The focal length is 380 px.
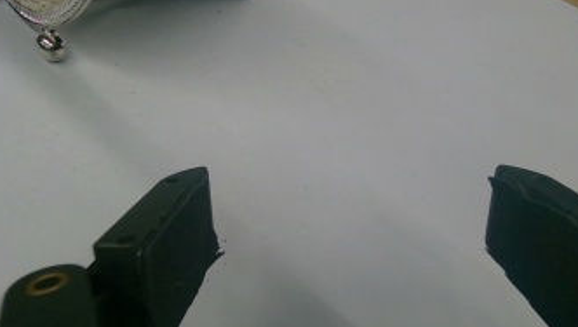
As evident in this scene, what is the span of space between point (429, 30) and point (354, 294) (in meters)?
0.195

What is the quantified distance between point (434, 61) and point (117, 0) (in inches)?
7.37

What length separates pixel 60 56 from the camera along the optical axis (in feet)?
0.575

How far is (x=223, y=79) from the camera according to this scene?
0.622ft

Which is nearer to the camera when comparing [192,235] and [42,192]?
[192,235]

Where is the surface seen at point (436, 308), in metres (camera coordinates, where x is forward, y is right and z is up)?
(0.139, 0.056, -0.055)

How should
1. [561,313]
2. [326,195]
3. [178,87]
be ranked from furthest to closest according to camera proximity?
[178,87] → [326,195] → [561,313]

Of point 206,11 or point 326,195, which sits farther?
point 206,11

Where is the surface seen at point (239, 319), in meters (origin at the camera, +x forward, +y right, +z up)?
(0.126, -0.016, -0.051)

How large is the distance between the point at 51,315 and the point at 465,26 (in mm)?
291

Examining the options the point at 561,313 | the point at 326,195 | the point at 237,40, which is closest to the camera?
the point at 561,313

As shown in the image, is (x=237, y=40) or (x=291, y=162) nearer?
(x=291, y=162)

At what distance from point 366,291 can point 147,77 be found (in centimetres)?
13.6

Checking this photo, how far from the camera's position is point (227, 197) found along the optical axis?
15.2 centimetres

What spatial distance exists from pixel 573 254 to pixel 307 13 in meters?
0.209

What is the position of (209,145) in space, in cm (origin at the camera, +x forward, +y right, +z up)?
(16.5, -3.4, 0.8)

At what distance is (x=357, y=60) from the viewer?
0.719ft

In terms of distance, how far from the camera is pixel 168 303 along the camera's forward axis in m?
0.072

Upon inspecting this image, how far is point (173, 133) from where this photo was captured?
0.542 feet

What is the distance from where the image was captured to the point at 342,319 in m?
0.131

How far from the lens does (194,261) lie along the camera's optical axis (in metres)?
0.085

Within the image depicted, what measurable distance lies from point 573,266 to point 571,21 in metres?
0.337

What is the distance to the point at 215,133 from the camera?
0.169 m
